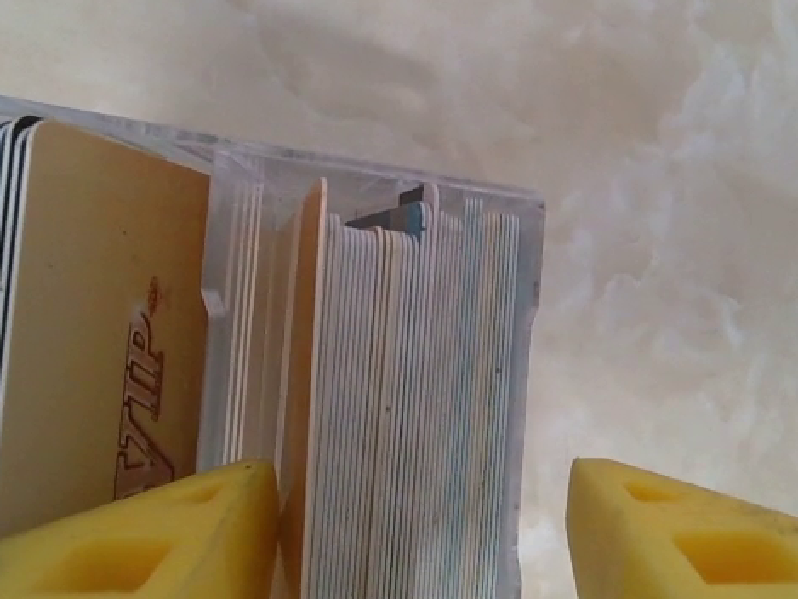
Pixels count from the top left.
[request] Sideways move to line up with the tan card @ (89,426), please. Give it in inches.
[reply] left: 1.7
